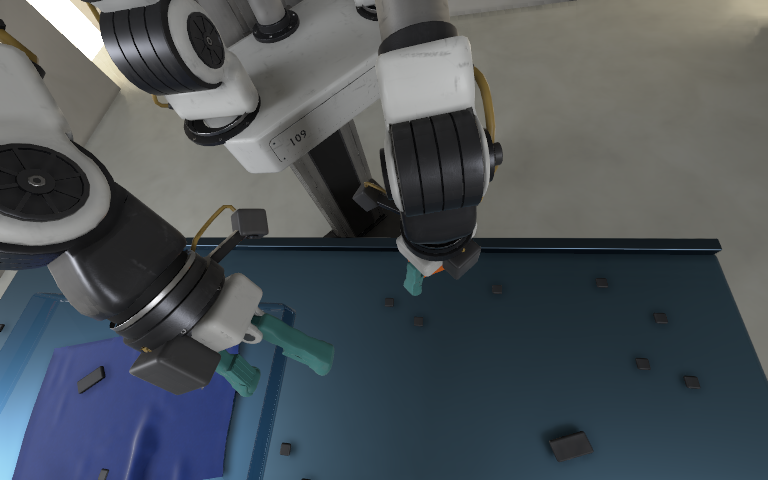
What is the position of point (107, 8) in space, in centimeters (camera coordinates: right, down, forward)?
(-30.6, -25.6, 33.6)

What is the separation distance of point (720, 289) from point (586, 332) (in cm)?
23.7

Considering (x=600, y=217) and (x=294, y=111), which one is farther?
(x=600, y=217)

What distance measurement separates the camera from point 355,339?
0.582 metres

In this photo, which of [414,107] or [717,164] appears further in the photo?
[717,164]

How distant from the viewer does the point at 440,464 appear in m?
0.478

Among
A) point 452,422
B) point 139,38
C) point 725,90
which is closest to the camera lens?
point 139,38

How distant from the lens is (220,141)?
0.450 metres

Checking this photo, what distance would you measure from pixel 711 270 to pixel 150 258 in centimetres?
79.5

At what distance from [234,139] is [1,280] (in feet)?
8.813

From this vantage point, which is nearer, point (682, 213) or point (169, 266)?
point (169, 266)

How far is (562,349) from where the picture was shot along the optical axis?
518mm

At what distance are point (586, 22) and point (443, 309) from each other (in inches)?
99.74

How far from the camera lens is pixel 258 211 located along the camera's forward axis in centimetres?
26.0

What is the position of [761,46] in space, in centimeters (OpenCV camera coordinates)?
(217.1, -111.3, 174.6)

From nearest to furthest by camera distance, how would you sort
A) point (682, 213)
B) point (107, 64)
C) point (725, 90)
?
1. point (682, 213)
2. point (725, 90)
3. point (107, 64)

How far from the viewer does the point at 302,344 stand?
0.231 metres

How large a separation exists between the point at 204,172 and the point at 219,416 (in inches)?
75.22

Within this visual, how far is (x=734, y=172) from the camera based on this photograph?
1457 millimetres

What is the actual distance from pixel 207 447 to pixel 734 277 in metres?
1.929

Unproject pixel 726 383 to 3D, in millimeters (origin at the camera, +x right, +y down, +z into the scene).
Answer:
(522, 219, 463)

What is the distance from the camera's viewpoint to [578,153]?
1.641 m

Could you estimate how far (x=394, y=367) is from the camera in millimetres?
549
